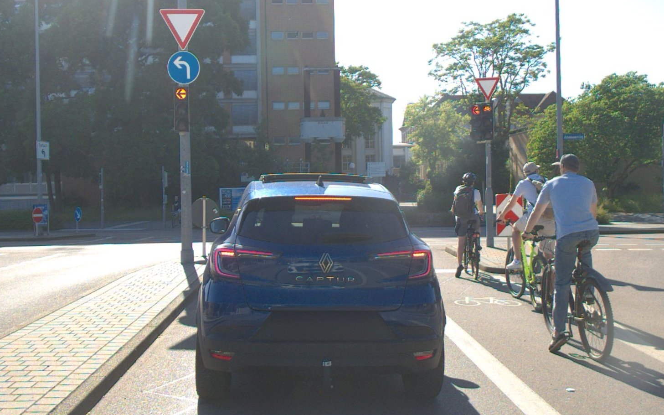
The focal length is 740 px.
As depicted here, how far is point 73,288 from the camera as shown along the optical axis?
36.8ft

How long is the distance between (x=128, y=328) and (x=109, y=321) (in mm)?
472

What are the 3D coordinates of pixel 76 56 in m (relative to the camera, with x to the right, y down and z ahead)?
(-17.02, -9.58, 48.35)

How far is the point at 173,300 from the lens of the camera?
9191mm

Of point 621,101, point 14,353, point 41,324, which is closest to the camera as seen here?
point 14,353

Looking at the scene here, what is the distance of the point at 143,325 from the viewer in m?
7.52

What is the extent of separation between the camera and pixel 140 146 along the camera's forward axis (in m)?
50.5

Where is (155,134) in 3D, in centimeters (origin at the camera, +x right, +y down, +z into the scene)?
(-1260, -498, 5204)

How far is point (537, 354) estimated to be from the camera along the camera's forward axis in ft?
23.0

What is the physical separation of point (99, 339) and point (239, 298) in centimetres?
254

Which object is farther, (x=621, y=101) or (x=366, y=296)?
(x=621, y=101)

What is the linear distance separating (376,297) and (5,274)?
11.3m

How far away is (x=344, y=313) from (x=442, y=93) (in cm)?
6664

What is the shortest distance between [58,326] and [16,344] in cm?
84

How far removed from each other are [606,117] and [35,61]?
40.2 meters

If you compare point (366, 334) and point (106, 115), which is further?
point (106, 115)

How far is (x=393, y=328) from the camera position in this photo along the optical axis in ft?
16.0

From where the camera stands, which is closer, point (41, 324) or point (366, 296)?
point (366, 296)

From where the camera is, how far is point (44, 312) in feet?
29.8

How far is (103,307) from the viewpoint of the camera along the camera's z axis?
862 cm

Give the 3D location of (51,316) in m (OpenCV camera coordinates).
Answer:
(-3.09, 1.14, 8.07)

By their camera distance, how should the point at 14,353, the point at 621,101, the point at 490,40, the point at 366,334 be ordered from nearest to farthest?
the point at 366,334 < the point at 14,353 < the point at 621,101 < the point at 490,40

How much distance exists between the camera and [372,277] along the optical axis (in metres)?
4.88
